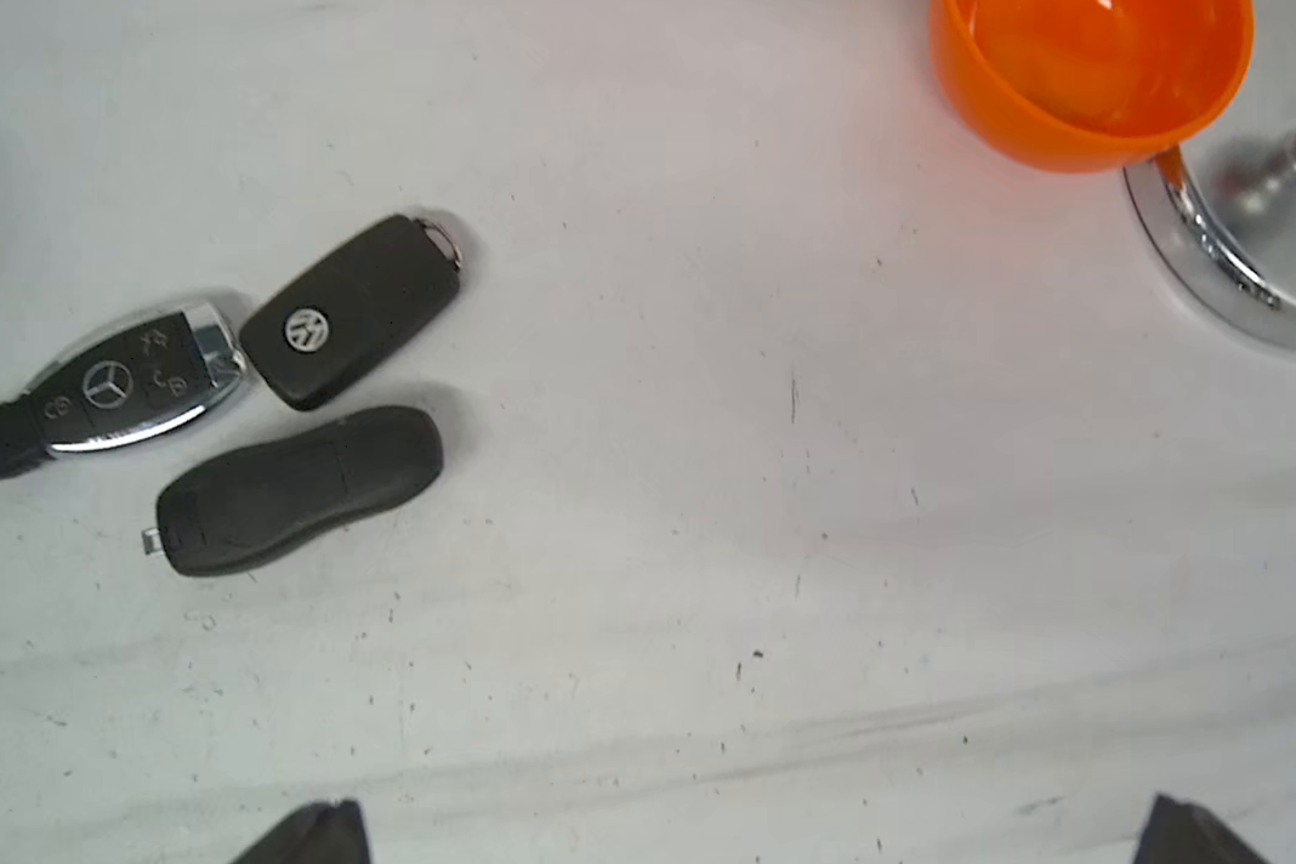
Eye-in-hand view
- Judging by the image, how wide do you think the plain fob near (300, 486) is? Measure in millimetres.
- 32 mm.
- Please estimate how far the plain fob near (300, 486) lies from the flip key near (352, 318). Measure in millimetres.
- 57 mm.
